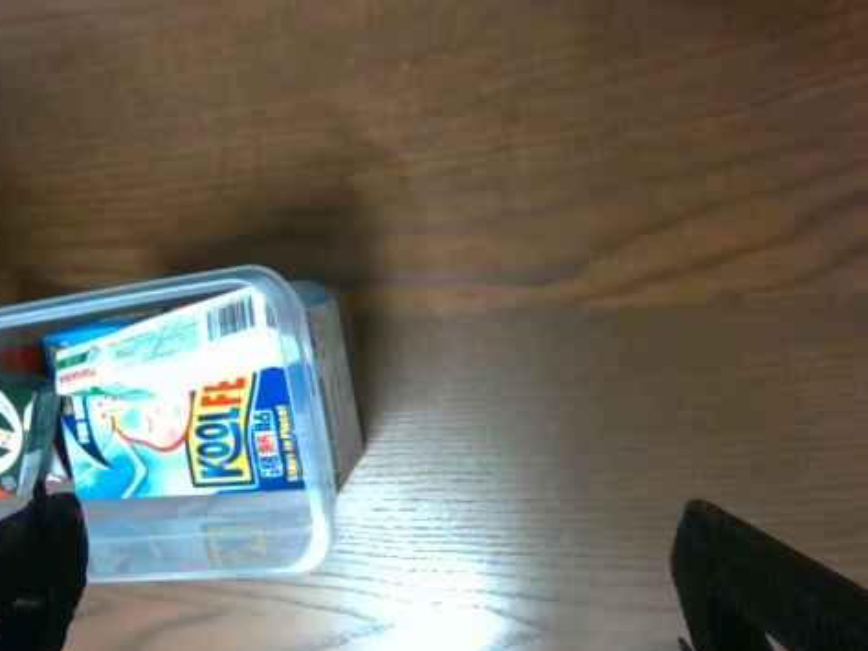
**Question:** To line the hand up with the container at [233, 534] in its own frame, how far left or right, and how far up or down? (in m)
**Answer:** 0.078 m left and 0.160 m down.

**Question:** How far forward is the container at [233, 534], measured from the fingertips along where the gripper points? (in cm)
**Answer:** 16.9 cm.

